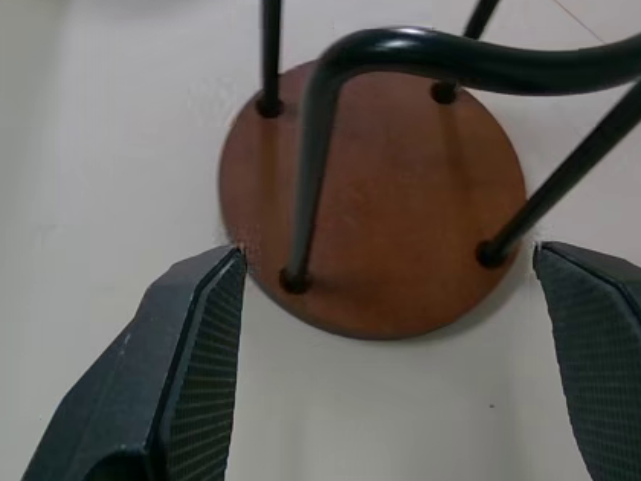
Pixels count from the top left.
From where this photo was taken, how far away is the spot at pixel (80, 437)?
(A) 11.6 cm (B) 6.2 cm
B
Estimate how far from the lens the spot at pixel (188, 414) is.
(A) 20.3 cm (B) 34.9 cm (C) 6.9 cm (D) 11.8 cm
C
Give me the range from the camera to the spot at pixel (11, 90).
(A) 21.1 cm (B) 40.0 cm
A
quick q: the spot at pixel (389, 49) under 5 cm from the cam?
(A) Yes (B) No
B
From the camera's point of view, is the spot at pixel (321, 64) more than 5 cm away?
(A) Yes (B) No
A
